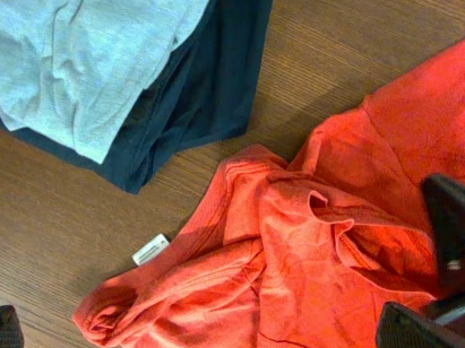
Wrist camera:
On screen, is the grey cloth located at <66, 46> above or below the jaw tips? above
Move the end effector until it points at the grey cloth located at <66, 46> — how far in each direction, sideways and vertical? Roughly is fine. left 9 cm, up 5 cm
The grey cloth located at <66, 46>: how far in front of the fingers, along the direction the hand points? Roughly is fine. 18 cm
